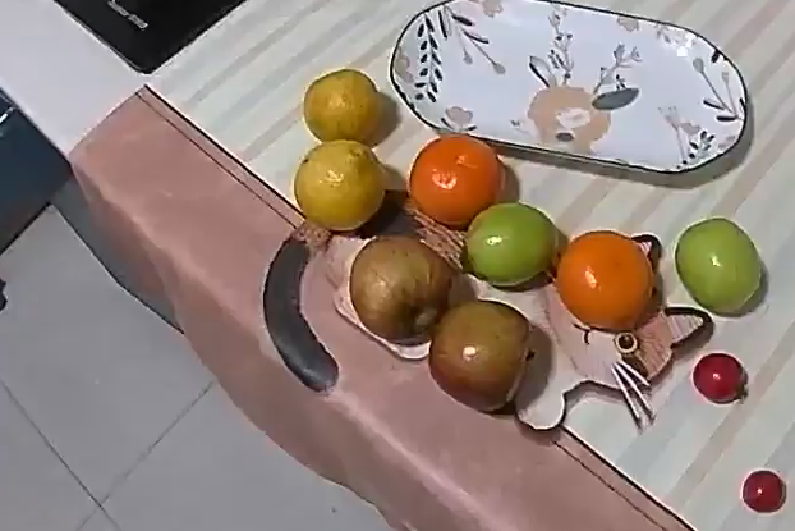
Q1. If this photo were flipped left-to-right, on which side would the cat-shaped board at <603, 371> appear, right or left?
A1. Left.

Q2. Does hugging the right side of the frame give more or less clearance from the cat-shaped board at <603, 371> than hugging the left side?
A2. Less.

